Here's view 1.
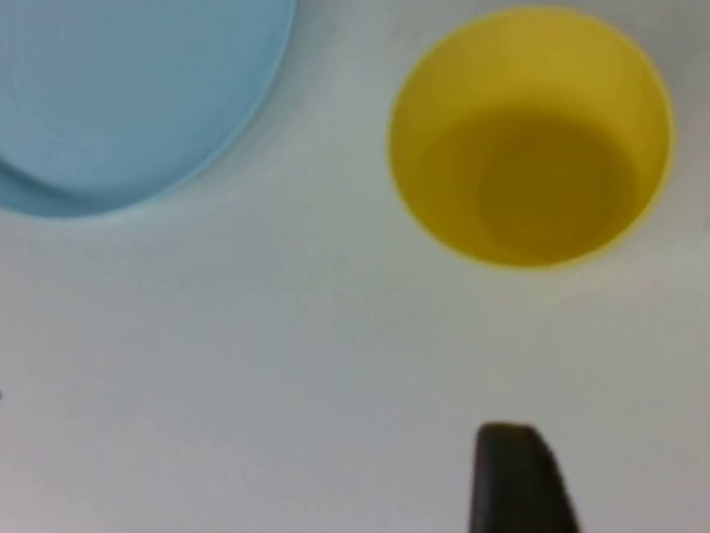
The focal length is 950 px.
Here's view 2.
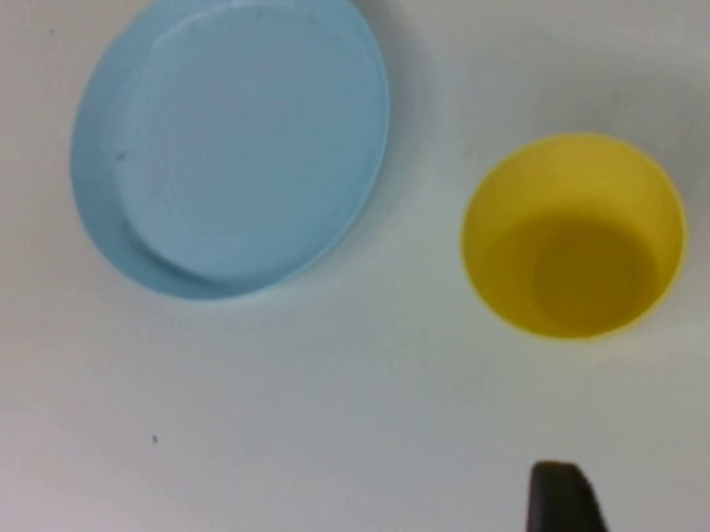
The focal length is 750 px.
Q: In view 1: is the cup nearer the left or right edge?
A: right
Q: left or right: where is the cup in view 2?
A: right
